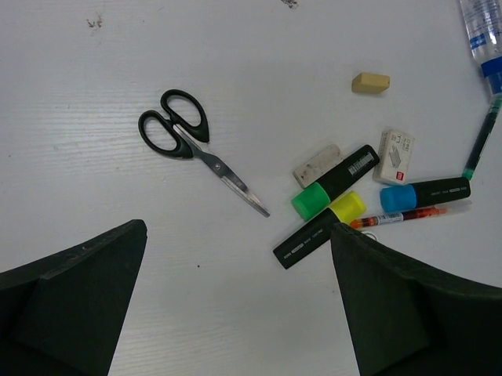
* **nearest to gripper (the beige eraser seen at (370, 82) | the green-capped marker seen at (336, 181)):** the green-capped marker
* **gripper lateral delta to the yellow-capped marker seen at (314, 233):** 7.1 centimetres to the right
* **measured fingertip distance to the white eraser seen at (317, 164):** 18.5 centimetres
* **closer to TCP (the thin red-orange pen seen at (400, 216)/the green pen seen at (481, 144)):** the thin red-orange pen
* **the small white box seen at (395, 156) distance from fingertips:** 24.0 centimetres
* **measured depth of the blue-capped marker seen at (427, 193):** 32.4 centimetres
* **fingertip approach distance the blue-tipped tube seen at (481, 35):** 27.2 centimetres
